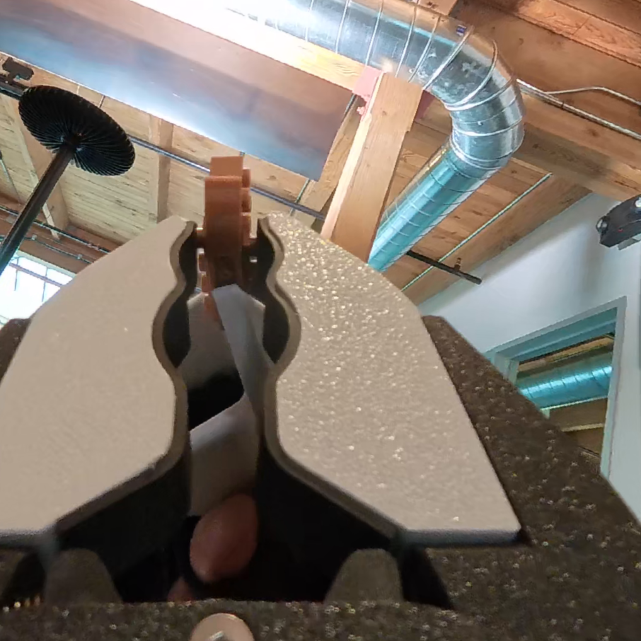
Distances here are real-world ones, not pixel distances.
| the spot at pixel x=526, y=500–the spot at pixel x=213, y=561 distance | 10.9 cm |
| the spot at pixel x=526, y=500 depth value | 7.4 cm |
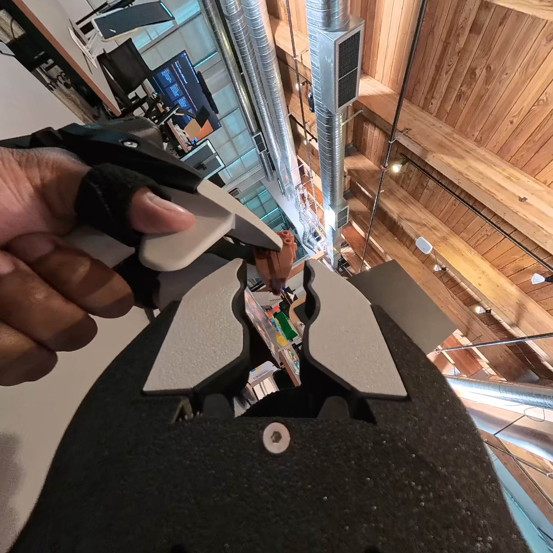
| the spot at pixel x=104, y=174–the spot at pixel x=409, y=258 distance | 527.4 cm |
| the spot at pixel x=104, y=174 depth value | 9.8 cm |
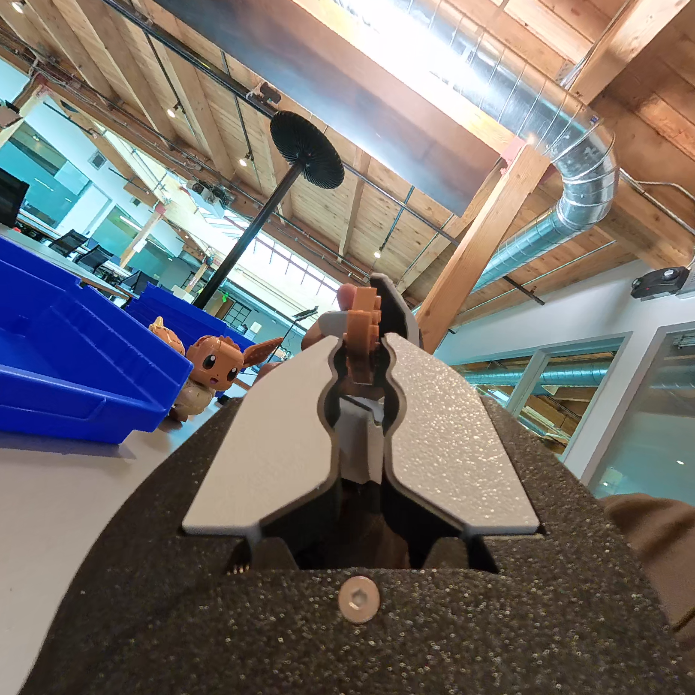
| the spot at pixel x=177, y=2–the spot at pixel x=454, y=285 distance | 238.0 cm |
| the spot at pixel x=454, y=285 depth value | 196.1 cm |
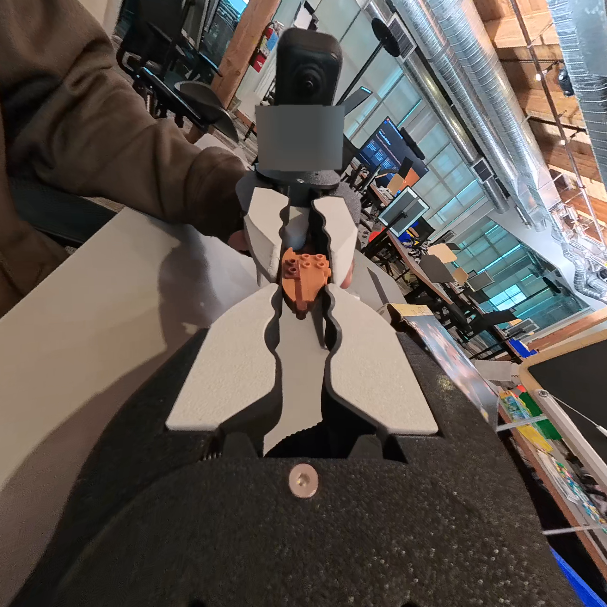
| the spot at pixel x=129, y=377–the spot at pixel x=520, y=412 distance | 185.1 cm |
| the spot at pixel x=473, y=82 depth value | 389.5 cm |
